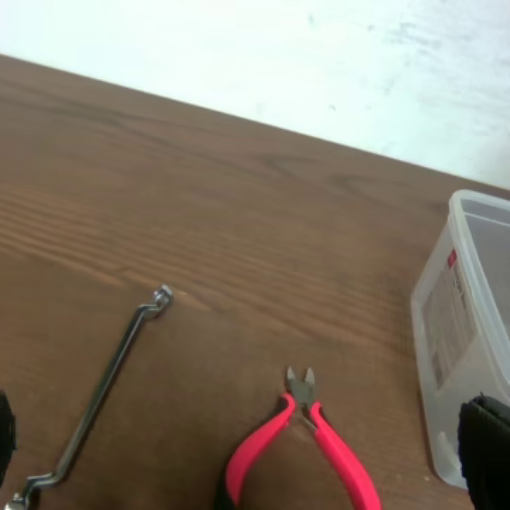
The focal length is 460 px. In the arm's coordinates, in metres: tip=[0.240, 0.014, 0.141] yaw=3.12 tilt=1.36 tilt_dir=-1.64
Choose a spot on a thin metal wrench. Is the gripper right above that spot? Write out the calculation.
Thin metal wrench: pixel (152, 309)
Going straight down, the gripper lands: below the picture
Error right in the picture ≈ -0.029 m
Error up in the picture ≈ 0.170 m
Picture right, in the arm's axes = (cos(yaw), sin(yaw)) = (cos(3.12), sin(3.12)) = (-1.000, 0.022)
Picture up, in the arm's axes = (-sin(yaw), cos(yaw)) = (-0.022, -1.000)
Move = error right * picture right + error up * picture up = -0.029 * (-1.000, 0.022) + 0.170 * (-0.022, -1.000) = (0.025, -0.171) m
Goal = tip + move = (0.240, 0.014) + (0.025, -0.171) = (0.265, -0.157) m
Length of the move = sqrt(0.025^2 + (-0.171)^2) = 0.173 m
Lined up (within 0.02 m)? 0.173 >= 0.02, so no
